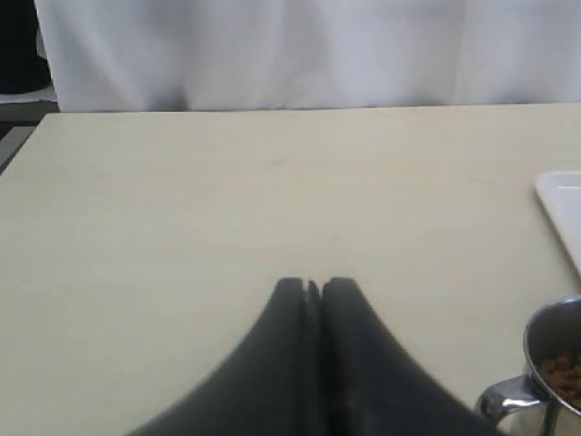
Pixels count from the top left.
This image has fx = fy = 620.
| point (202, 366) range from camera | 368 millimeters |
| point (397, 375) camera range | 82 millimeters |
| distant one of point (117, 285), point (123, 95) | point (123, 95) |
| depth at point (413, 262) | 440 millimeters |
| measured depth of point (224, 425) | 68 millimeters |
